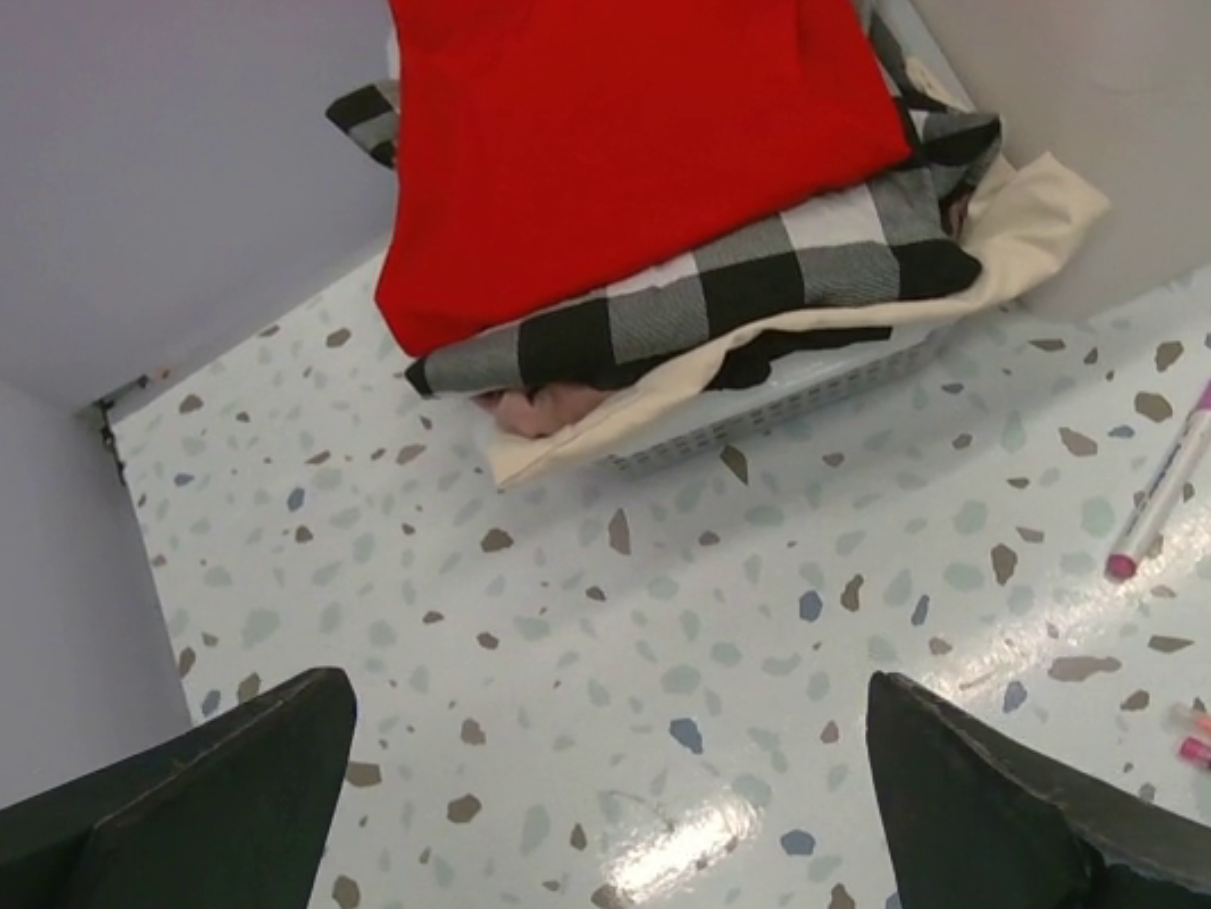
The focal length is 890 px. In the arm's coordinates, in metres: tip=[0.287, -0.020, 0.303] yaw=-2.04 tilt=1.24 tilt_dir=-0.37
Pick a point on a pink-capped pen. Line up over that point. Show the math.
Pink-capped pen: at (1175, 469)
Where the gripper would land: (804, 825)
Offset right in the picture ≈ 0.187 m
Offset up in the picture ≈ 0.154 m
Picture right, in the arm's axes = (cos(yaw), sin(yaw)) = (cos(-2.04), sin(-2.04)) = (-0.452, -0.892)
Picture up, in the arm's axes = (-sin(yaw), cos(yaw)) = (0.892, -0.452)
Move = offset right · picture right + offset up · picture up = 0.187 · (-0.452, -0.892) + 0.154 · (0.892, -0.452) = (0.053, -0.236) m
Goal = tip + move = (0.287, -0.020) + (0.053, -0.236) = (0.340, -0.256) m
Length of the move = √(0.053² + (-0.236)²) = 0.242 m
Lined up before the move (within 0.02 m)? 0.242 ≥ 0.02, so no
